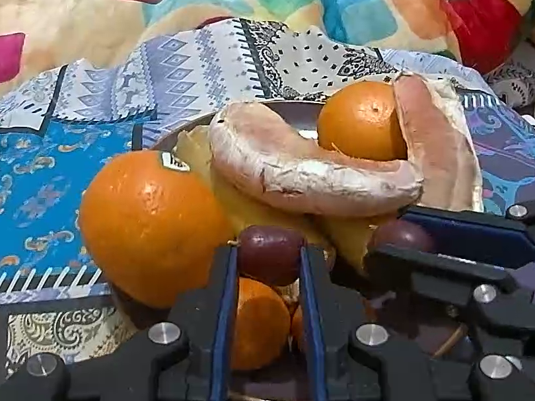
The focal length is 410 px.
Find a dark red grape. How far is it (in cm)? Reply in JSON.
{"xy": [270, 255], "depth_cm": 11.9}
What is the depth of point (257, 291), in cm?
14.5
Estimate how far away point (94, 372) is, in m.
0.068
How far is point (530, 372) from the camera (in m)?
0.072
